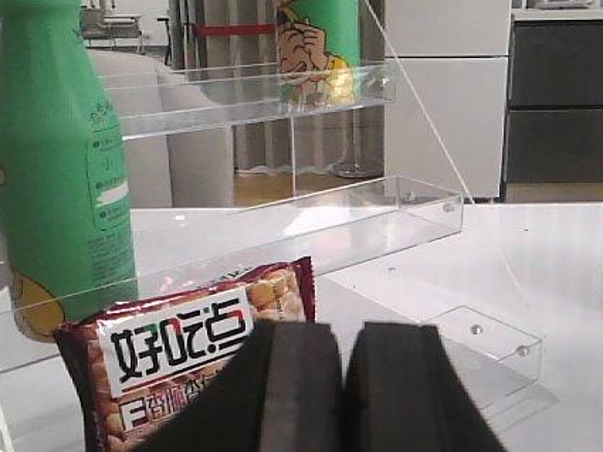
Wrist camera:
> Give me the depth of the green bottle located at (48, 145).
Approx. 354mm
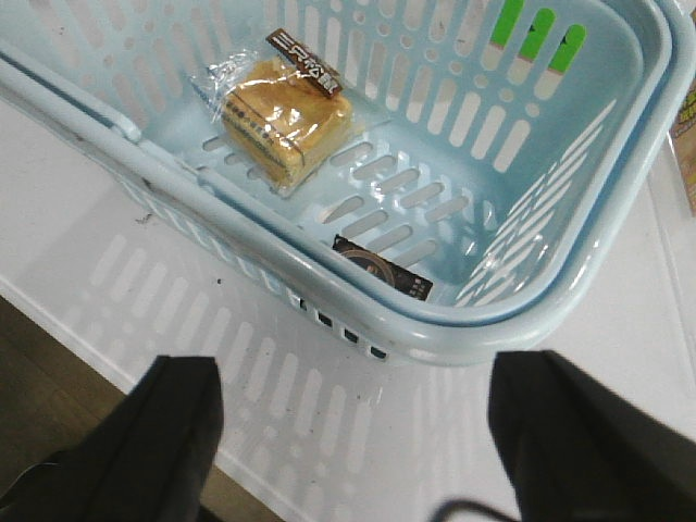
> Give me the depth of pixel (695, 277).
Approx. 404mm
